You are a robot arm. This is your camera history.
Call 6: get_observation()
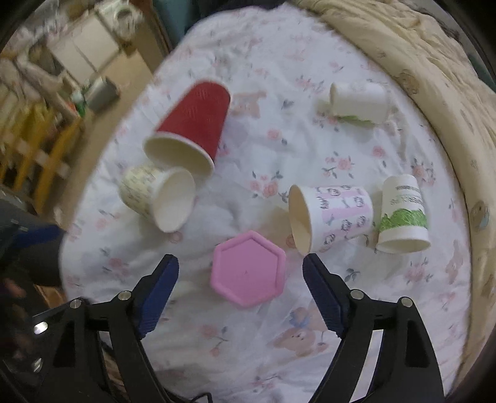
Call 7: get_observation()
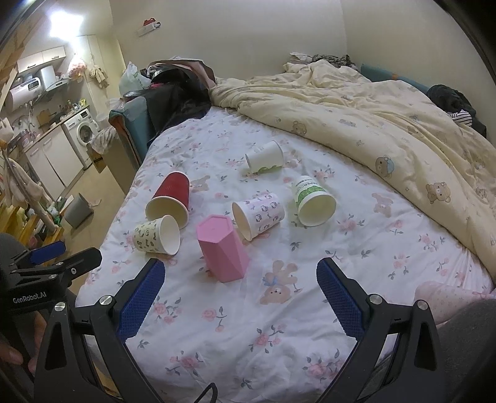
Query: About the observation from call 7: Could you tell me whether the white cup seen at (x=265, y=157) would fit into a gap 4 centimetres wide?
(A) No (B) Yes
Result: (A)
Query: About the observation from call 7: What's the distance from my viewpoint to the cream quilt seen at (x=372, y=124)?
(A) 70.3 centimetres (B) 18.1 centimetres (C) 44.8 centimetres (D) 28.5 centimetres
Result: (C)
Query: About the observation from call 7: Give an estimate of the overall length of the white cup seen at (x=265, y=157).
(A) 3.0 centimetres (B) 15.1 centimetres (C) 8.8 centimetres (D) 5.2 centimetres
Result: (C)
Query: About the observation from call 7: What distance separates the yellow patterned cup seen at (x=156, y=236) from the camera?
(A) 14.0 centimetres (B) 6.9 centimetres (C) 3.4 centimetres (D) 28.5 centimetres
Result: (D)
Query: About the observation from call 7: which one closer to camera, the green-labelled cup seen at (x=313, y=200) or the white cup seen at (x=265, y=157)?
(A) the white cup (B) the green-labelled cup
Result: (B)
